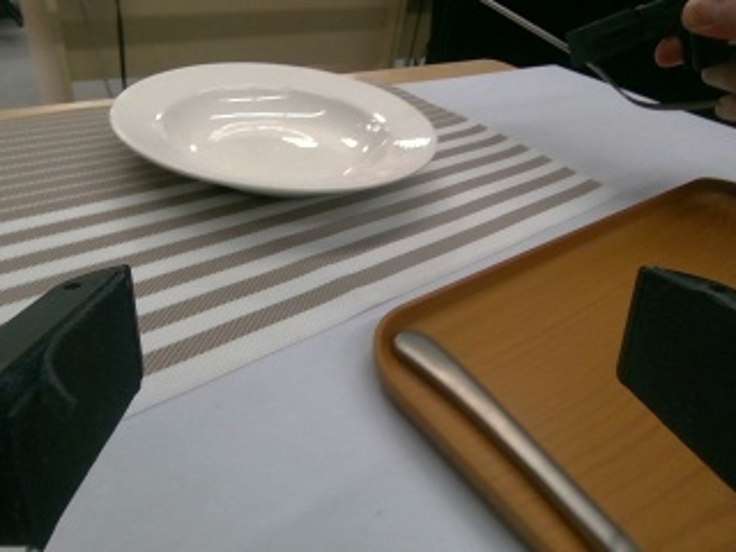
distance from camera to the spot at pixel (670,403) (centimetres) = 8.9
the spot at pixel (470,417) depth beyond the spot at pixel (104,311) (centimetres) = 12.1
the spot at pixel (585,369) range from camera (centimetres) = 23.4
